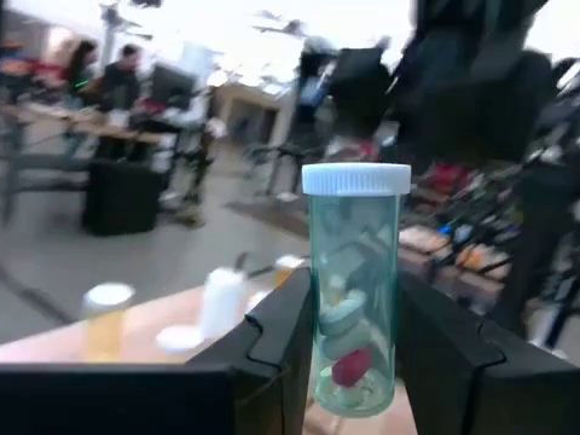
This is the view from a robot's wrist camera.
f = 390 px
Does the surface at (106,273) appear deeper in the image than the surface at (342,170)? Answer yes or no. Yes.
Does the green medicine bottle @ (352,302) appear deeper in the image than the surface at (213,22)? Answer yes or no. No.
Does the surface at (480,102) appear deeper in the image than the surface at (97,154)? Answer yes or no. No.
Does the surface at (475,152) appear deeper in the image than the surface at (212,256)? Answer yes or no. No.
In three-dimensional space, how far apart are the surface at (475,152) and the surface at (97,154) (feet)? Approx. 12 feet.
